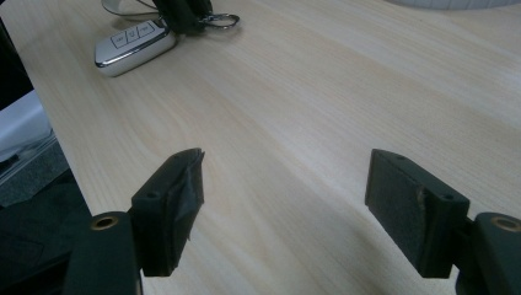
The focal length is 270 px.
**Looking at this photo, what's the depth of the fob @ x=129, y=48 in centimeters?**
20.9 centimeters

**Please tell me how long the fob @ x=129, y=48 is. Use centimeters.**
6.6 centimeters

